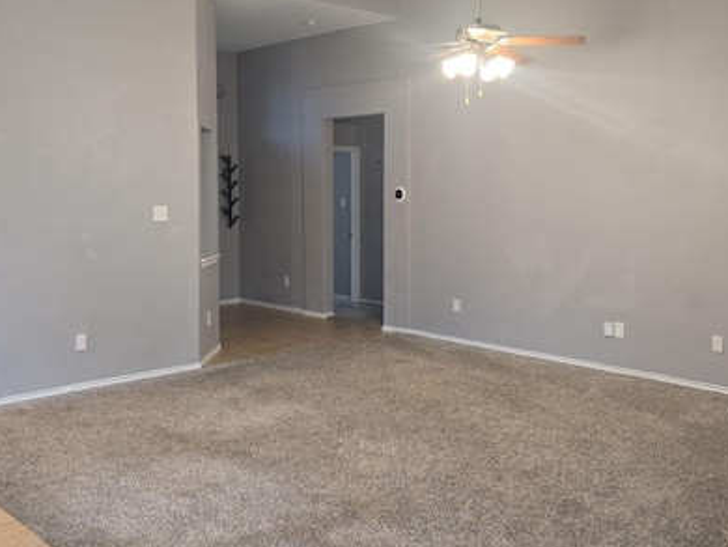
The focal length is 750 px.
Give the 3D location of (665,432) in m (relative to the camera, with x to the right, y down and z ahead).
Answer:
(1.77, 0.92, 4.53)

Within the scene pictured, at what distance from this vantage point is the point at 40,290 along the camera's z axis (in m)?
5.04

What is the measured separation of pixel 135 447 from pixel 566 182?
12.5 feet

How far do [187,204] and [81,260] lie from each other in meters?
0.91

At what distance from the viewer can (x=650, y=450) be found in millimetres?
4228

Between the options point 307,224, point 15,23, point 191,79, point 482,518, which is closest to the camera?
point 482,518

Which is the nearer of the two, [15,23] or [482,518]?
[482,518]

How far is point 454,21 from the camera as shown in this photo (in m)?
6.63

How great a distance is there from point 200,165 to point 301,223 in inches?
93.0

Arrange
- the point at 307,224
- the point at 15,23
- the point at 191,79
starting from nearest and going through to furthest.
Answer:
the point at 15,23, the point at 191,79, the point at 307,224

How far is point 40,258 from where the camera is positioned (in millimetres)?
5016

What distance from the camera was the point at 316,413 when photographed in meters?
4.86

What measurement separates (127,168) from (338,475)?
2.82 meters

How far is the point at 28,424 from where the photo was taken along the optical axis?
4.57 metres

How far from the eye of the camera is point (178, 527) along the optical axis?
328 centimetres

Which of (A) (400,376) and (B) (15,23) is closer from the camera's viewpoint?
(B) (15,23)

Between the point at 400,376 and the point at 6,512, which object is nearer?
the point at 6,512

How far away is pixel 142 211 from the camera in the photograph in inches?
216

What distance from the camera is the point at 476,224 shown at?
6.72m

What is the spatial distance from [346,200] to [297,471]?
19.0ft

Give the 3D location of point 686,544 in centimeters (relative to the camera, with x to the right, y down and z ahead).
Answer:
(130, 109, 316)

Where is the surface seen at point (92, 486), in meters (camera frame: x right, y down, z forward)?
(-1.31, 1.02, 3.70)

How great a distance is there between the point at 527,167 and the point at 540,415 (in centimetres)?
231
